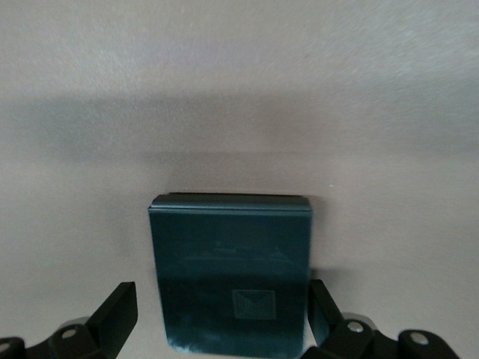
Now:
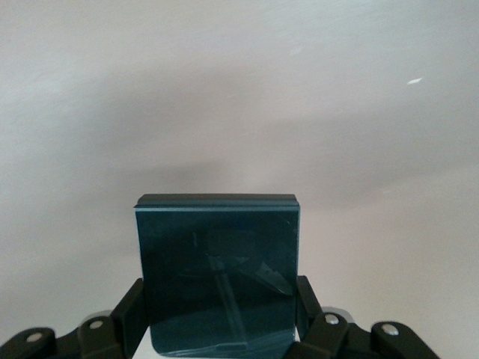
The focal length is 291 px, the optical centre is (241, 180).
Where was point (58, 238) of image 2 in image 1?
[292, 173]
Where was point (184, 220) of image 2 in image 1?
moved
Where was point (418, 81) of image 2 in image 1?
out of view
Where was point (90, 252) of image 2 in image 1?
[340, 220]
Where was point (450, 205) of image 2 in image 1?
out of view
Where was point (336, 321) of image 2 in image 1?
on the gripper
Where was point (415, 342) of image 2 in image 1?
on the gripper
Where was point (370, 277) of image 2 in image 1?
out of view
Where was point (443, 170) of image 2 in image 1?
out of view
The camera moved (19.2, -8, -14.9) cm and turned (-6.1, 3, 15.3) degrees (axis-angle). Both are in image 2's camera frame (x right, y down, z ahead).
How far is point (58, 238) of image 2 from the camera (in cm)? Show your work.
Same point in image 1: (292, 173)
Lens distortion: small
With the camera's turn undone = (292, 173) rotated by (6.1, -3, -15.3) degrees = (269, 131)
Disparity in x = 269 - 58 = 211 px
Pixels from centre = 269 - 241 = 28 px
Depth = (focal length * move right - pixels from centre * move ahead) / disparity = (291 * 19.2 - 28 * (-14.9)) / 211 = (5587.2 - (-417.2)) / 211 = 6004.4 / 211 = 28.5 cm
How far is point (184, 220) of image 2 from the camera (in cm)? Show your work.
Same point in image 1: it moved, so can't triangulate
Depth: about 12.3 cm
